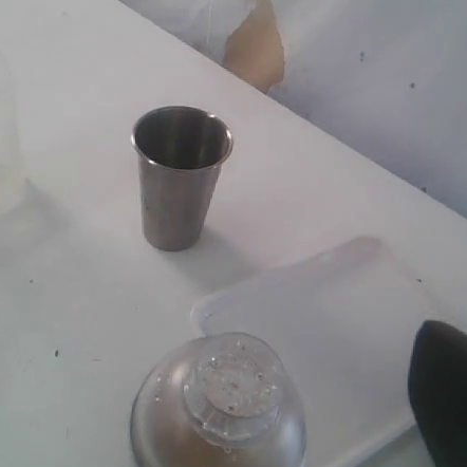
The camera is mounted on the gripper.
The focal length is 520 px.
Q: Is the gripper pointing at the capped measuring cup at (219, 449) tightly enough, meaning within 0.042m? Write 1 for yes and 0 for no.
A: 0
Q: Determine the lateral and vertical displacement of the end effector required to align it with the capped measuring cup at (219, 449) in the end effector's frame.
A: 0.009m to the right; 0.093m down
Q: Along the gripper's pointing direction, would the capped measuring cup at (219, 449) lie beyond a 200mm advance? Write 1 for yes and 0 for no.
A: 0
